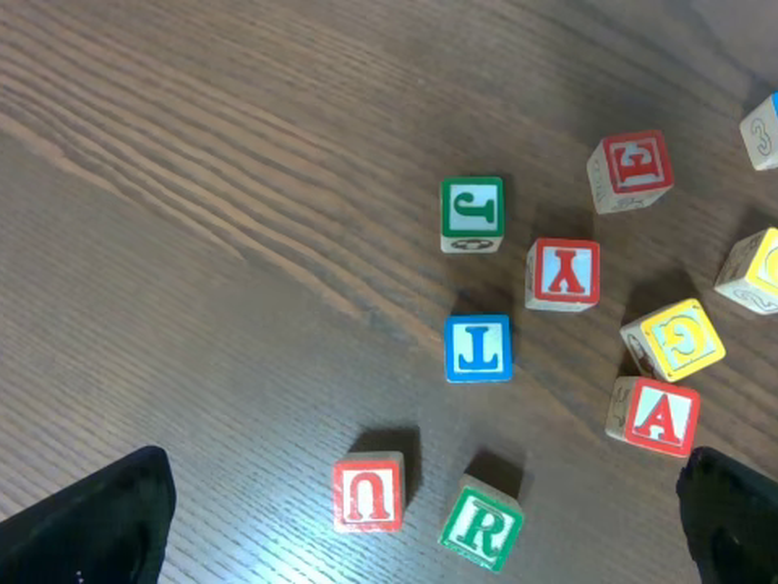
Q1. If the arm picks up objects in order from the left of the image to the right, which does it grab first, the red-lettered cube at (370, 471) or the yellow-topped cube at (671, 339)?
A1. The red-lettered cube.

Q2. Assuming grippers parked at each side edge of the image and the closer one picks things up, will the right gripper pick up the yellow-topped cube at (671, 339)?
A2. Yes.

